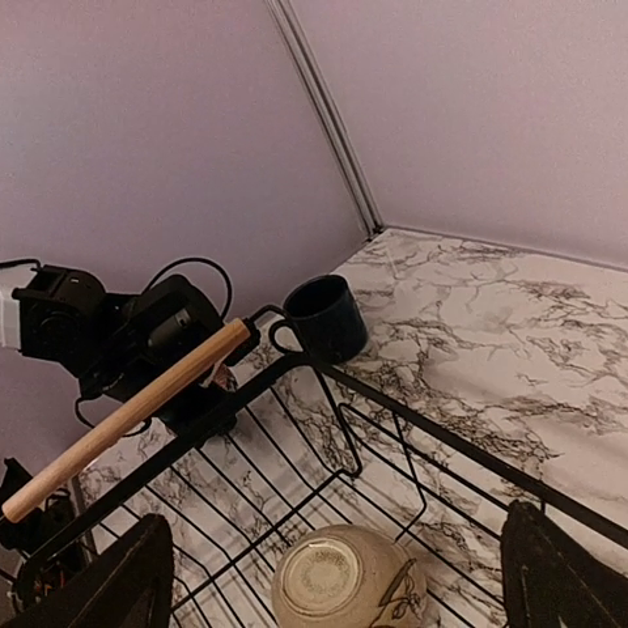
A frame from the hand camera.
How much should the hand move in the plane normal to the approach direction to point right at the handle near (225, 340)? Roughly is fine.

The sideways and vertical offset from the gripper's axis to the handle near (225, 340) is 8 centimeters left and 8 centimeters down.

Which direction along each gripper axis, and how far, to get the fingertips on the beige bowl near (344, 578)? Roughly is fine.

It's 1 centimeter right, 18 centimeters down and 9 centimeters forward.

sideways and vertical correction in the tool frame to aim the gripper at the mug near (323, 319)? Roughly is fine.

Aligning the claw with the mug near (323, 319) in the tool frame takes 1 centimeter left and 16 centimeters down.

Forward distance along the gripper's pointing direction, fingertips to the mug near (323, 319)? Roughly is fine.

The mug near (323, 319) is 42 centimeters ahead.

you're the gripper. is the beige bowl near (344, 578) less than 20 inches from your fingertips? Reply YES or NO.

YES

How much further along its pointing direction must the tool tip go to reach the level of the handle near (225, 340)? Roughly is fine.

23 centimeters along the approach axis.

